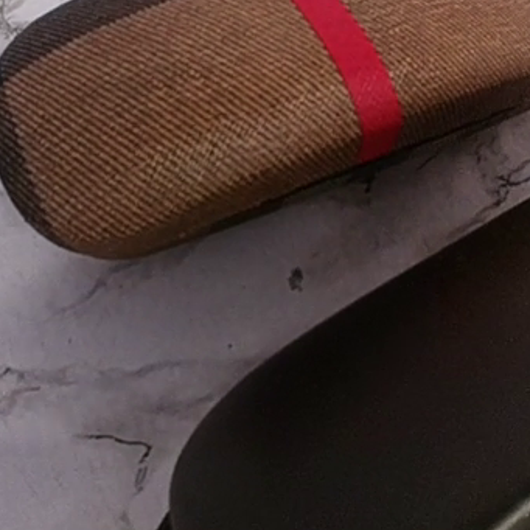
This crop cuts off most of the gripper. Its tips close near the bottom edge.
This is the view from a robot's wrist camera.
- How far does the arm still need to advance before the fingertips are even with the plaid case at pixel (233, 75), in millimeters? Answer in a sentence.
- Depth-wise, along the approach, the plaid case at pixel (233, 75) lies in front of the fingers by 32 mm.
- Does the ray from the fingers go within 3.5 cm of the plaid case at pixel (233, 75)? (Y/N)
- N
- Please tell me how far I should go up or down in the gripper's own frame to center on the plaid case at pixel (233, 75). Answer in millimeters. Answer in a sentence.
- In the end effector's frame, the vertical correction needed to align with the plaid case at pixel (233, 75) is 76 mm up.
